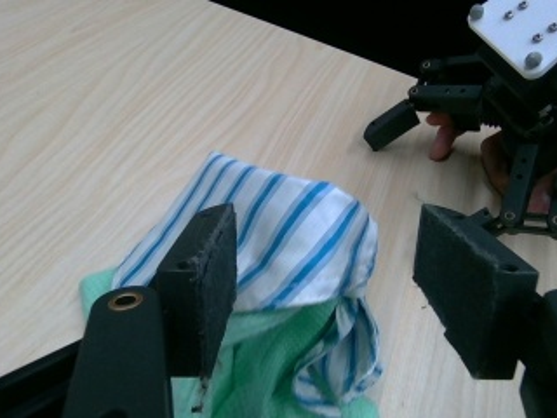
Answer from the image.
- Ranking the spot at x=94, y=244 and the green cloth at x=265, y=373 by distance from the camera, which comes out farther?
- I think the spot at x=94, y=244.
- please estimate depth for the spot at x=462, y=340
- 7.8 cm.
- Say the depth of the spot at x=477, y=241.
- 7.7 cm or so.
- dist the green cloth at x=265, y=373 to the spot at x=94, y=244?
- 11.9 cm
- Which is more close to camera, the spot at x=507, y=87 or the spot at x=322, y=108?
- The spot at x=507, y=87, by the look of it.
